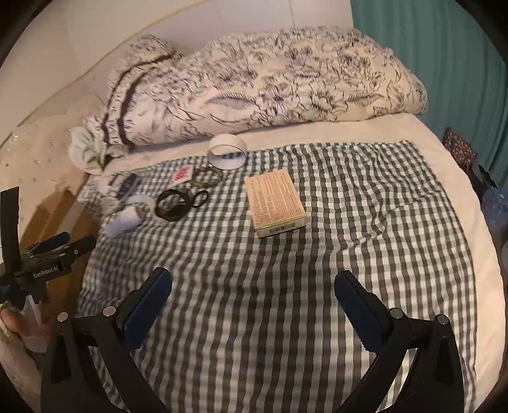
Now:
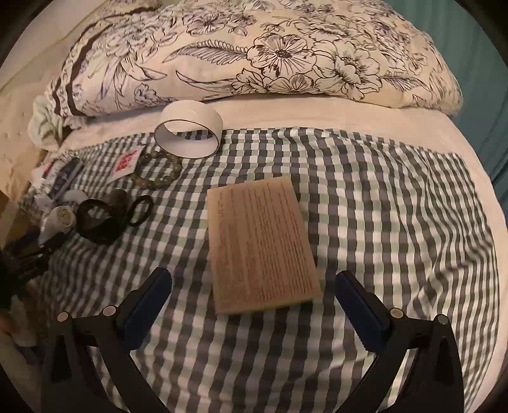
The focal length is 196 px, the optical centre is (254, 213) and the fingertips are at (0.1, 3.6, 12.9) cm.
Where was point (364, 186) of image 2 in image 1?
[329, 169]
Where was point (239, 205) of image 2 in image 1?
[262, 183]
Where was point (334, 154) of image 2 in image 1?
[311, 156]
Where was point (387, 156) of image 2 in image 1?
[344, 152]
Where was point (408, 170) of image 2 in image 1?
[361, 157]
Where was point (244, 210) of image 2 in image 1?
[264, 185]
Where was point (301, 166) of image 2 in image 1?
[294, 165]
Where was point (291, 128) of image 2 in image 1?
[287, 146]
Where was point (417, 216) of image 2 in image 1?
[369, 181]
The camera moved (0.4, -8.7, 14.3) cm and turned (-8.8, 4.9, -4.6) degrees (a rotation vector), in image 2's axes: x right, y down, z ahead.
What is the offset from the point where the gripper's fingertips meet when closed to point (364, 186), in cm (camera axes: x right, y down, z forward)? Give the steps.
Same point in image 1: (329, 169)
Lens distortion: too large to triangulate
Estimated depth ≈ 16.7 cm
Right of the camera ≈ 10.7 cm
Down from the camera ≈ -2.5 cm
From the fingertips = (right, down, depth) - fingertips = (10.7, -2.5, 16.7) - (0.1, 3.6, 12.9) = (10.6, -6.1, 3.8) cm
Is that point where the fingertips would close? no
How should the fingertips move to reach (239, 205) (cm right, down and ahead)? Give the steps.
Same point in image 1: (262, 183)
Lens distortion: small
Corrected for the turn = (262, 183) rotated by (8.8, -4.9, 4.6) degrees = (249, 151)
Parallax in y = 151 - 205 = -54 px
Pixels from centre = 151 - 213 = -62 px
Depth = (focal length × move down - pixels from centre × move ahead) / parallax = (196 × (-8.7) - (-62) × 14.3) / (-54) = (-1705.2 - (-886.6)) / (-54) = -818.6 / (-54) = 15.2 cm
Right of the camera = (x - centre x) × depth / focal length = (239 - 254) × 15.2 / 196 = -1.2 cm
Down from the camera = (y - centre y) × depth / focal length = (205 - 213) × 15.2 / 196 = -0.6 cm
From the fingertips = (right, down, depth) - fingertips = (-1.2, -0.6, 15.2) - (0.1, 3.6, 12.9) = (-1.3, -4.2, 2.3) cm
Is that point where the fingertips would close? no
